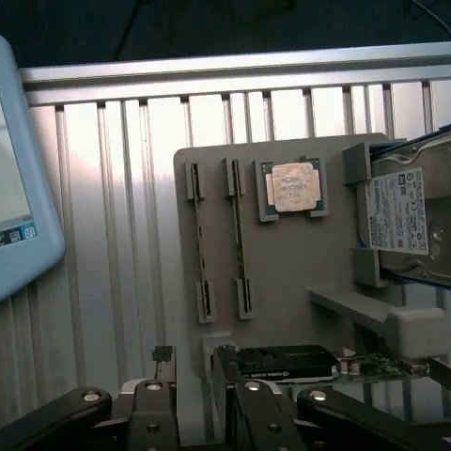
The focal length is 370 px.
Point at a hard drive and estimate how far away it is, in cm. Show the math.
Pixel: (417, 204)
Edge pixels: (416, 140), (416, 280)
Size in the image = 280 − 140 = 140 px
True size ≈ 10.4 cm
Depth = focal length × true size ÷ size in the image = 370 × 10.4 ÷ 140 = 27.5 cm
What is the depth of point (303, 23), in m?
1.200
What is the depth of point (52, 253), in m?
0.317
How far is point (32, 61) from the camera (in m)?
1.184
